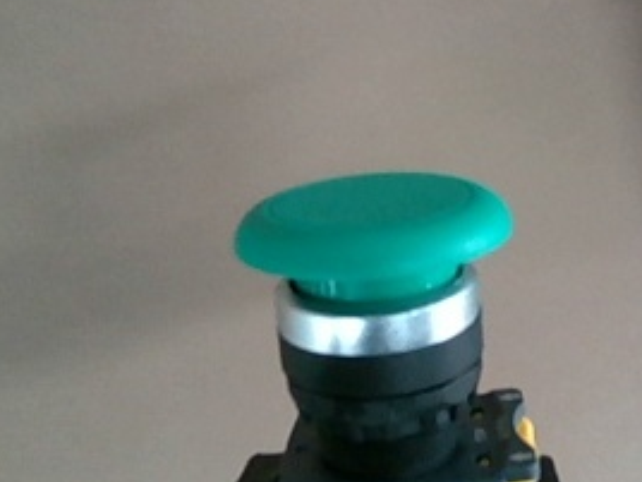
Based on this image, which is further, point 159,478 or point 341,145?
point 159,478

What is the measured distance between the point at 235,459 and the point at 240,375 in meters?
0.039

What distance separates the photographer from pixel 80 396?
1.110 ft

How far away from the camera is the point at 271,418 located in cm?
35.1

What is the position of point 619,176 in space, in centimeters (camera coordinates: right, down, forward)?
(10.2, -2.2, 30.8)

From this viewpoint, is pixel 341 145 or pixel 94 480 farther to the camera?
pixel 94 480

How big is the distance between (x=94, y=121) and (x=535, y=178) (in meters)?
0.141

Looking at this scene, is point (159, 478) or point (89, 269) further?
point (159, 478)

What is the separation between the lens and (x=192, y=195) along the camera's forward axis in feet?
0.986

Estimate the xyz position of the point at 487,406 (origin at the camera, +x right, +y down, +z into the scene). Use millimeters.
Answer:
(27, 27, 150)

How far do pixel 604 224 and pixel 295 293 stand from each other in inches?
8.29

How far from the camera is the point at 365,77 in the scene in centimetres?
28.4

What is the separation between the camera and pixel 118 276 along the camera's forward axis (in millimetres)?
315

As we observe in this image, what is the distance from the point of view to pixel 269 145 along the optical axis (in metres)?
0.293

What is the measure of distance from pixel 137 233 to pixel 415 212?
0.187 meters

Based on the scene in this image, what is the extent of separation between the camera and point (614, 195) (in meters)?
0.312

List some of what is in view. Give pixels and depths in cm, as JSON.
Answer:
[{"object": "green-capped button", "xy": [374, 336], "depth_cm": 12.6}]

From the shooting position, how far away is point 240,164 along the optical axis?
0.296 meters
